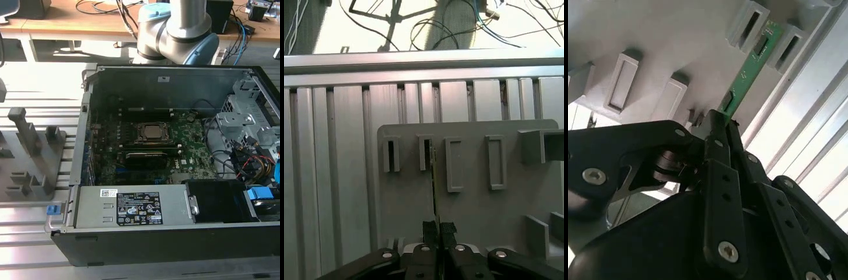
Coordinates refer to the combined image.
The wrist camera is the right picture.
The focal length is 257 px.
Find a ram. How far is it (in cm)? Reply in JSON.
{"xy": [746, 72], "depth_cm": 16.2}
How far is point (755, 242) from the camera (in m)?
0.08
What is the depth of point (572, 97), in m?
0.22
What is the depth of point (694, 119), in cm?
25.8
